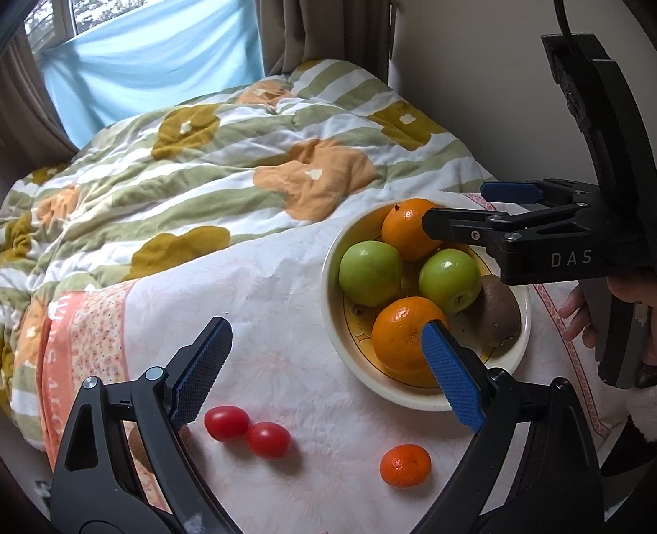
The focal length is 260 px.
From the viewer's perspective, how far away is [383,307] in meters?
0.220

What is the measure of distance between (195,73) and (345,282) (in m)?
1.324

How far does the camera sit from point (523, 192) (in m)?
0.155

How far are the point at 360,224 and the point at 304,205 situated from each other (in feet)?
1.031

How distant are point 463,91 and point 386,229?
0.886 metres

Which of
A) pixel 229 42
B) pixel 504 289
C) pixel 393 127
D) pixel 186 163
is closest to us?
pixel 504 289

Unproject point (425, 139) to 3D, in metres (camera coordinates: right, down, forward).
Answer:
(0.269, -0.348, 0.613)

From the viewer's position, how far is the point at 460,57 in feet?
1.963

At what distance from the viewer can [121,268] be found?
17.48 inches

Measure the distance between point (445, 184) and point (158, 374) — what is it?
59.9cm

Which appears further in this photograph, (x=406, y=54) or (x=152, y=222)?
(x=406, y=54)

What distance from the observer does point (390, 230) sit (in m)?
0.213

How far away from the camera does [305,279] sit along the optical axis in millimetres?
239

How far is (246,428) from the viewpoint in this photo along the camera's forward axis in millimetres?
161

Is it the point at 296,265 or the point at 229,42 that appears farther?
the point at 229,42

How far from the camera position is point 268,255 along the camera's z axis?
10.10 inches

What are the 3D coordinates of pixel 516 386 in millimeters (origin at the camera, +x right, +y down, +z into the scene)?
(65, 43, 64)

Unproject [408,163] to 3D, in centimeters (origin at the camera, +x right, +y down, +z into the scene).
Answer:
(20.1, -25.7, 58.4)

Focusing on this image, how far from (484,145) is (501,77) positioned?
0.273 metres

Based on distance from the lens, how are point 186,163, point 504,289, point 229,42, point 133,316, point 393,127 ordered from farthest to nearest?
point 229,42 > point 393,127 > point 186,163 > point 133,316 > point 504,289

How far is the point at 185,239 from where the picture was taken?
47.1cm

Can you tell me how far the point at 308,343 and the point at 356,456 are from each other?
10.6 cm
